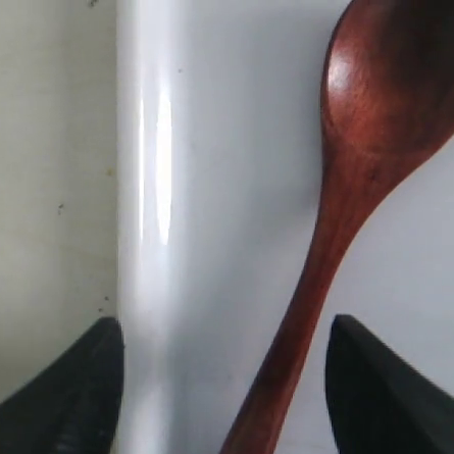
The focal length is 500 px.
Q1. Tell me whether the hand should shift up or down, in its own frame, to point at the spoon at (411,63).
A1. Up

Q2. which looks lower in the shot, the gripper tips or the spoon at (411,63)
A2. The gripper tips

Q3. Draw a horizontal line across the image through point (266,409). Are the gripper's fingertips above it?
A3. Yes

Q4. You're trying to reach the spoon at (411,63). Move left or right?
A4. Right

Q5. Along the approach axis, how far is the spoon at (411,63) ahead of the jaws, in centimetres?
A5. 4.1 cm

